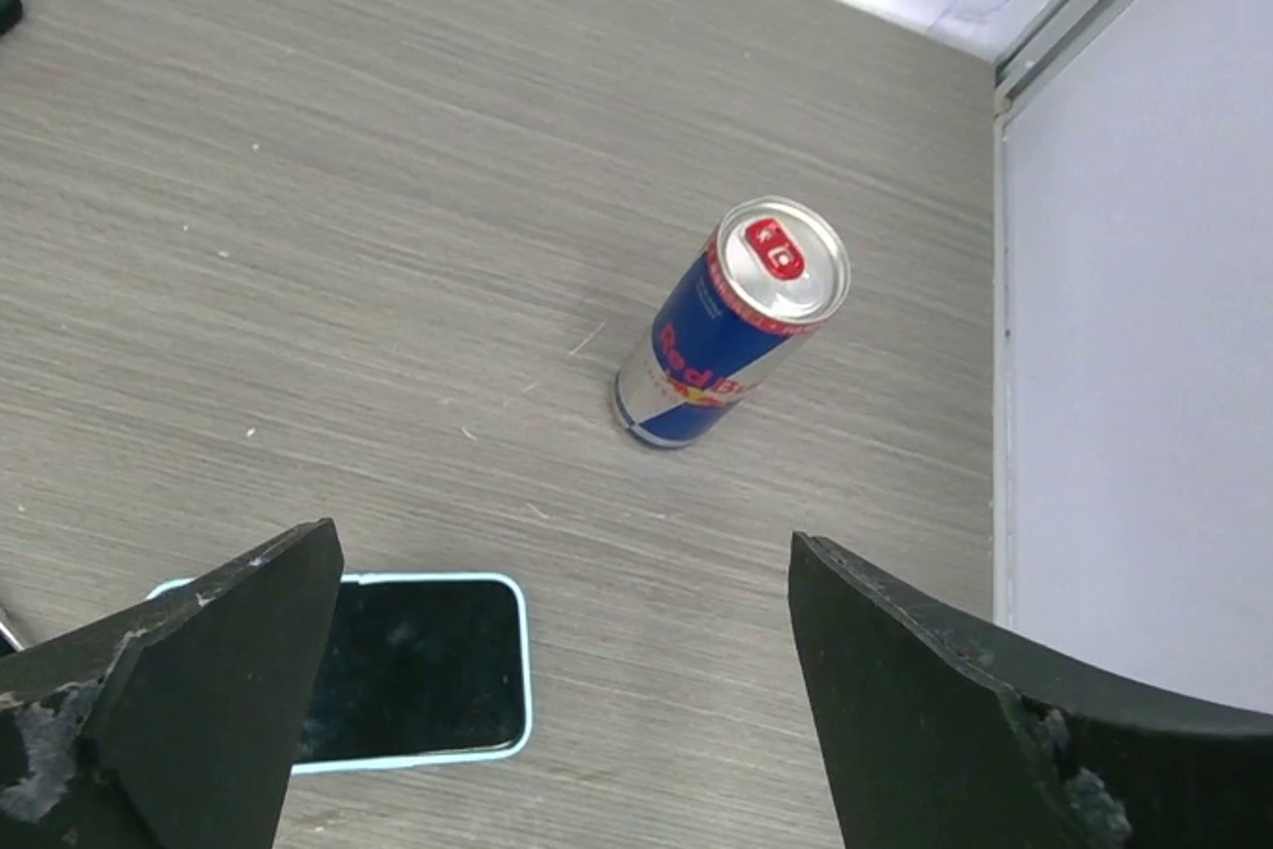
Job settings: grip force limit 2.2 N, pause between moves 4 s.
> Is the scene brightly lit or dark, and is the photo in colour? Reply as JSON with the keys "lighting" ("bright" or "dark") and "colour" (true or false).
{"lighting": "bright", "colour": true}
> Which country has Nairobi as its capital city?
Kenya
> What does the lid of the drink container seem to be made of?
The lid seems to be made of shiny silver metal.
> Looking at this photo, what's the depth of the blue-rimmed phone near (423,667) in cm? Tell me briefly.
The blue-rimmed phone near (423,667) has a depth from the camera of 33.1 centimeters.
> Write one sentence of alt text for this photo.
A Red Bull can stands on a grey streaked surface near a phone in a light blue case, with two dark gripper fingers in the foreground.
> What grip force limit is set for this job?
2.2 N
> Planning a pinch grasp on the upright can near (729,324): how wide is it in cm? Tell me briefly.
Measured across, the upright can near (729,324) comes to 4.9 centimeters.
